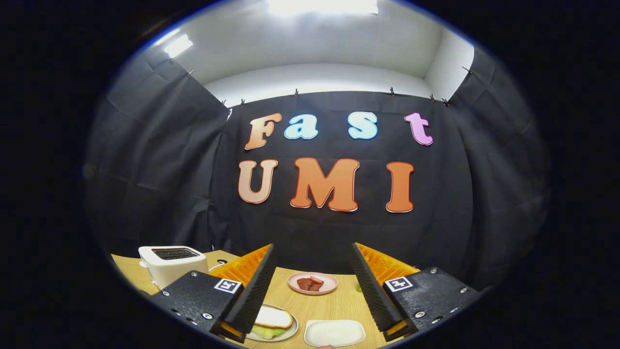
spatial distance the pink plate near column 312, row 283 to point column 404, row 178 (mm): 752
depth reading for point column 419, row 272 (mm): 63
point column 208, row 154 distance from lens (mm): 1095
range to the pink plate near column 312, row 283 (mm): 495
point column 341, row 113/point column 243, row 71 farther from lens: point column 243, row 71
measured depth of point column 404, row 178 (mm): 789
